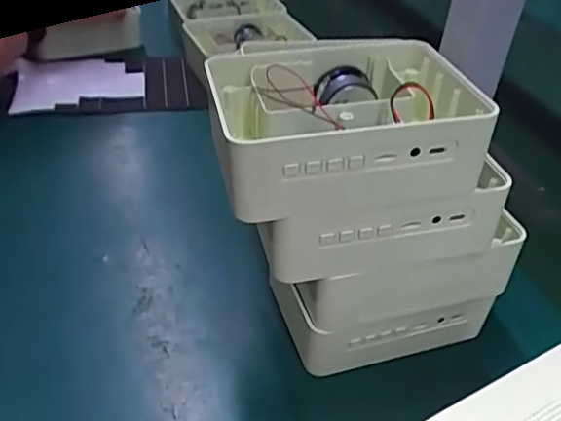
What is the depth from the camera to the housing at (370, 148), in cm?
33.8
